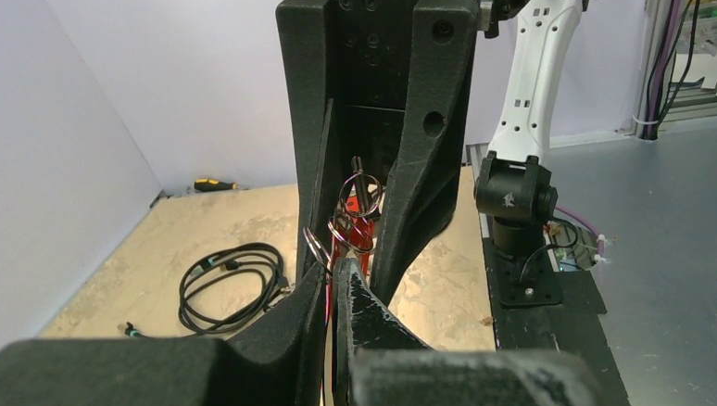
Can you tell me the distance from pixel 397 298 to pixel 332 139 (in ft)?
1.344

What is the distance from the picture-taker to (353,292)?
10.8 centimetres

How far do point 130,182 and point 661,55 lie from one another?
3.420 ft

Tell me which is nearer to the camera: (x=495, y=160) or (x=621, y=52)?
(x=495, y=160)

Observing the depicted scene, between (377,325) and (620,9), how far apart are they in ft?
2.392

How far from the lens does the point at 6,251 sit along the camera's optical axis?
638mm

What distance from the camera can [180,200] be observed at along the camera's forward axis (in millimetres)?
905

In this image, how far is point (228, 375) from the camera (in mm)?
38

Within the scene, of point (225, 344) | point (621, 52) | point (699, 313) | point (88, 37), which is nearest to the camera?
point (225, 344)

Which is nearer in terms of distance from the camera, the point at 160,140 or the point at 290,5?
the point at 290,5

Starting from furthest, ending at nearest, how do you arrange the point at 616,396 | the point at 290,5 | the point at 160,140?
1. the point at 160,140
2. the point at 616,396
3. the point at 290,5

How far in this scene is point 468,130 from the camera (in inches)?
30.63

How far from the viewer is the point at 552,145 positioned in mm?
732

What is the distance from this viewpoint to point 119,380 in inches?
1.24

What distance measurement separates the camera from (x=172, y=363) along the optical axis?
3.2 centimetres

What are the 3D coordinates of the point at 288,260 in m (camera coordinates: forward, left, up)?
(0.650, 0.114, -0.094)

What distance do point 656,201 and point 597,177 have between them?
0.092 metres

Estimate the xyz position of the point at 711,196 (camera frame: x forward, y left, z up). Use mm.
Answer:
(545, -489, 9)

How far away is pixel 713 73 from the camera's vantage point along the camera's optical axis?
778mm

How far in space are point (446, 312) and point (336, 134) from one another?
392 millimetres

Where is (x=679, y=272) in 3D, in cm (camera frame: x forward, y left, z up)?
(46.2, -37.7, -8.2)

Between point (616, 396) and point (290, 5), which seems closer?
point (290, 5)

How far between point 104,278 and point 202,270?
0.687 feet
